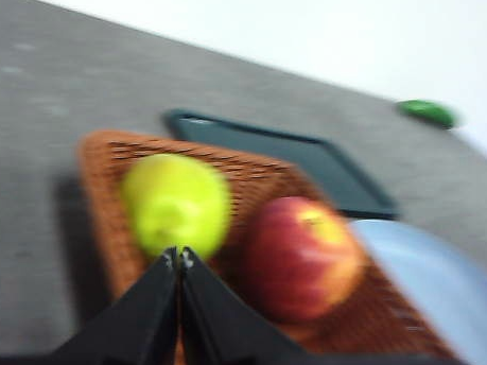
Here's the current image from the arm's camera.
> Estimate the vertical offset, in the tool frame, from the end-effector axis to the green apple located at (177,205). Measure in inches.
The gripper should go 1.6 in down.
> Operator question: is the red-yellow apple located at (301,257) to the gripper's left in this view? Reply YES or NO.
NO
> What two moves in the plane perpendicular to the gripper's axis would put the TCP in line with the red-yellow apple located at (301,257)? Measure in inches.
It's 2.8 in right and 3.0 in down.
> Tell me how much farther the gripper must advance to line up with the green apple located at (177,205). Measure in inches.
4.9 in forward.
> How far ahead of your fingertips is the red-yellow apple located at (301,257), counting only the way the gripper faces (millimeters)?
It's 128 mm.
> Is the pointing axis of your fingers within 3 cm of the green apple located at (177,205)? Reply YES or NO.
NO
